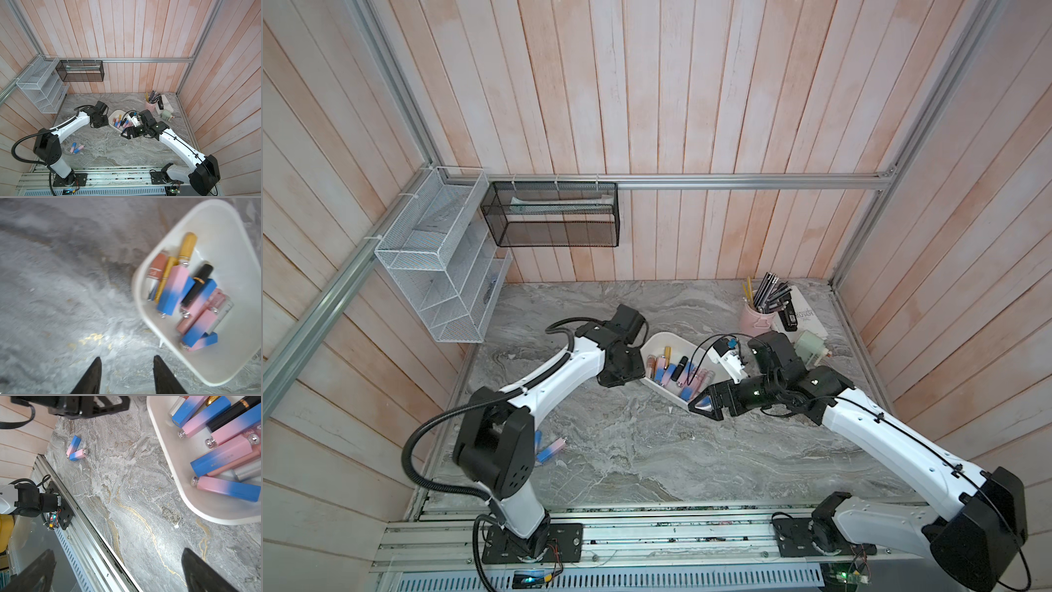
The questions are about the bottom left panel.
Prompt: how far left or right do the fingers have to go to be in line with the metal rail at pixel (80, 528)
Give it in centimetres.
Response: Left 12.3 cm

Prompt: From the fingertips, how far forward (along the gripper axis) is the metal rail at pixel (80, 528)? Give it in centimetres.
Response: Approx. 23.8 cm

